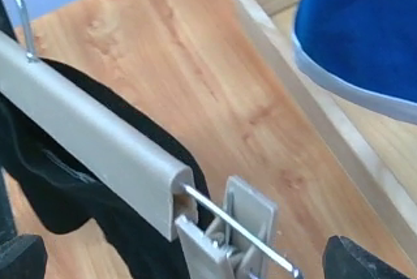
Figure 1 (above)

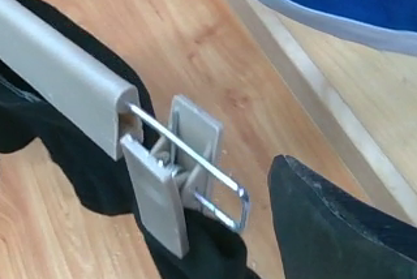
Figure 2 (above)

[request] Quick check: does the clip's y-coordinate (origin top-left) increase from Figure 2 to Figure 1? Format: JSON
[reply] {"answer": "yes"}
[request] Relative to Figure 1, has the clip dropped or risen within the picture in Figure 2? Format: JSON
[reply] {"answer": "risen"}
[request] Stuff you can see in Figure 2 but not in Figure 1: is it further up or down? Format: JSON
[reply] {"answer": "down"}
